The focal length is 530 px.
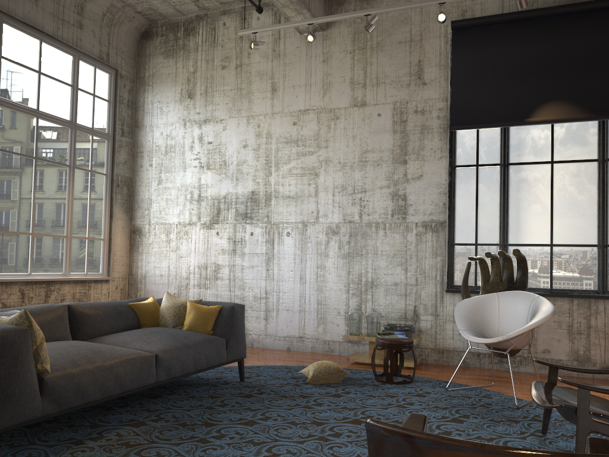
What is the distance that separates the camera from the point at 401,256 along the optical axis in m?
7.13

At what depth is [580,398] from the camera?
127 inches

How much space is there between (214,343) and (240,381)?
72 centimetres

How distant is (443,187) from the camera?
6963mm

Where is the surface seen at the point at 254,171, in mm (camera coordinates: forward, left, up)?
(8027, 765, 1124)

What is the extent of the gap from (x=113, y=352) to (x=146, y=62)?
6.38 metres

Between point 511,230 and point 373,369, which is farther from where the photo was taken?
point 511,230

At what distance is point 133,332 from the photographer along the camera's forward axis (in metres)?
4.75

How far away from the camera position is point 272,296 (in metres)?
7.82

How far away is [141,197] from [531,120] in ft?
19.8

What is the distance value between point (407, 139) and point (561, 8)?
238 cm

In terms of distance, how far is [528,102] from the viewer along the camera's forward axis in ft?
21.7

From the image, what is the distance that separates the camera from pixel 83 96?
7.98m

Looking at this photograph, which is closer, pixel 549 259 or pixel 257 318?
pixel 549 259

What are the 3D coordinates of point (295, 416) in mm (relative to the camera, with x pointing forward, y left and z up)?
(4314, 71, -1396)

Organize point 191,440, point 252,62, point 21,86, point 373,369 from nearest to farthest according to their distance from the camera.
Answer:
1. point 191,440
2. point 373,369
3. point 21,86
4. point 252,62

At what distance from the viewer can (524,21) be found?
6.66m

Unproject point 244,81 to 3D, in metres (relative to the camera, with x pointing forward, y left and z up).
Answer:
(8.16, 0.93, 2.53)

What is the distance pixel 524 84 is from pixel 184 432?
571 cm

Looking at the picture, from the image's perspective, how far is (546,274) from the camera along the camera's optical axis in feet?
21.5

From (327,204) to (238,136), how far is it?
184 centimetres

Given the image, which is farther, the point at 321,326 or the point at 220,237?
the point at 220,237

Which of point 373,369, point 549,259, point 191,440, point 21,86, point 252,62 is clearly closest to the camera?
point 191,440
